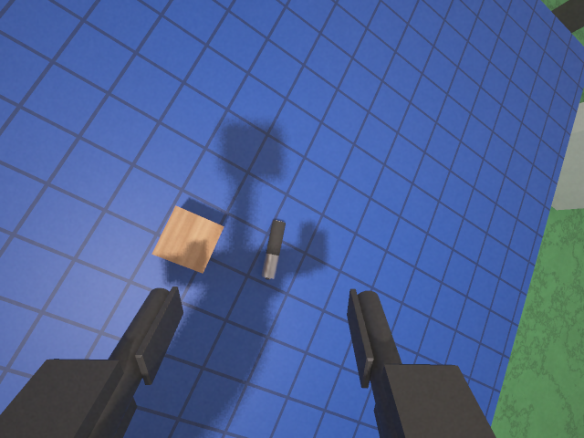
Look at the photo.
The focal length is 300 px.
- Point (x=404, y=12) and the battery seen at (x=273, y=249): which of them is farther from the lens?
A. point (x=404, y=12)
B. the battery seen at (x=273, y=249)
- A
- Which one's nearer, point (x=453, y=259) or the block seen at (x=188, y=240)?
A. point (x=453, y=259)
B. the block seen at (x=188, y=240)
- B
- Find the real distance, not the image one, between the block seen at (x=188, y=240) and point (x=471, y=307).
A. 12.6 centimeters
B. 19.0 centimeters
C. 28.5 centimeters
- C
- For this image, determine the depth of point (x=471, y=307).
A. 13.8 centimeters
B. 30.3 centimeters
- B
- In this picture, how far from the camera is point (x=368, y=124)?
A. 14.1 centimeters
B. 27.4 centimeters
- B
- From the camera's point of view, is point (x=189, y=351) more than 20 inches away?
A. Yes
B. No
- B
